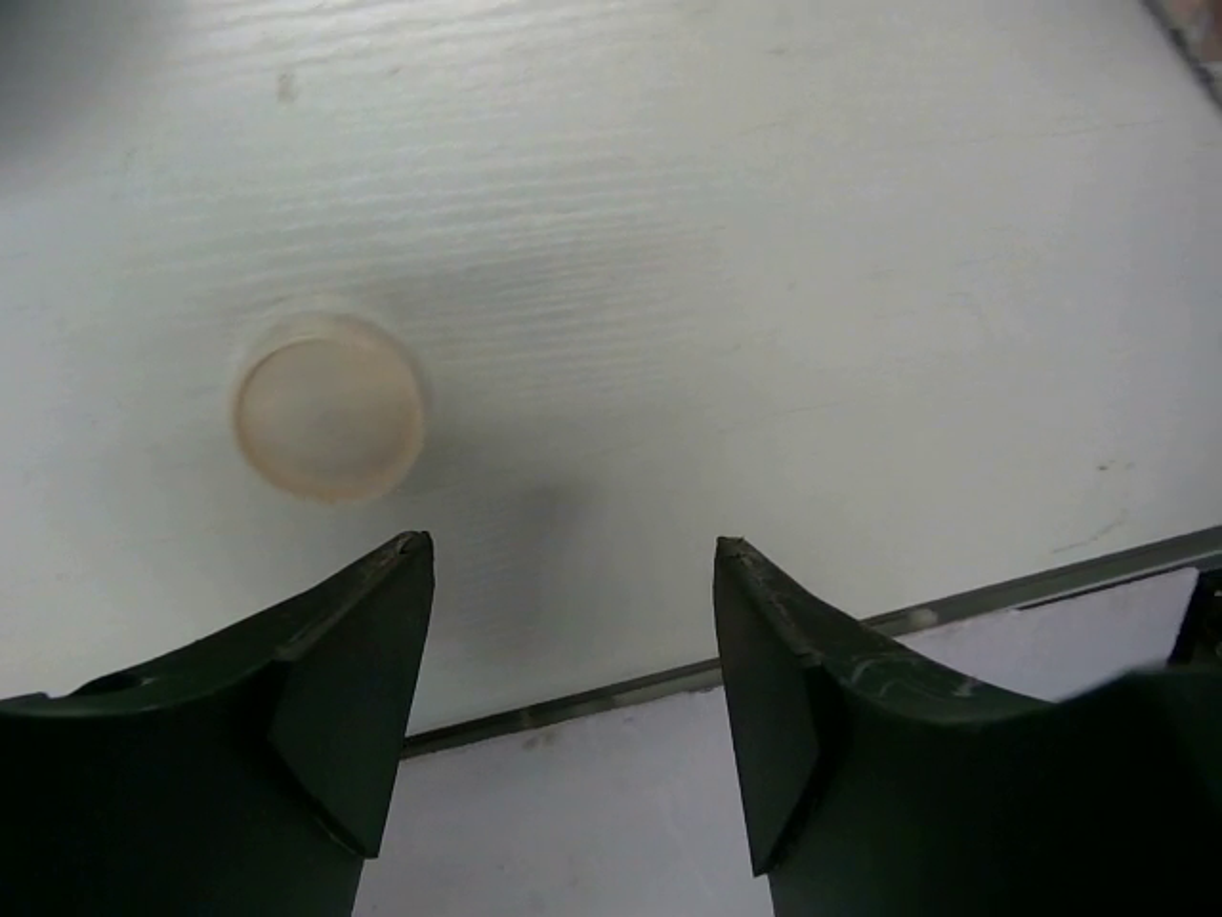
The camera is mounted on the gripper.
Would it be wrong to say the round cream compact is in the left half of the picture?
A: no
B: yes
A
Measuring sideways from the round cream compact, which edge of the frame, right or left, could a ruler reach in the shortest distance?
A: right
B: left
B
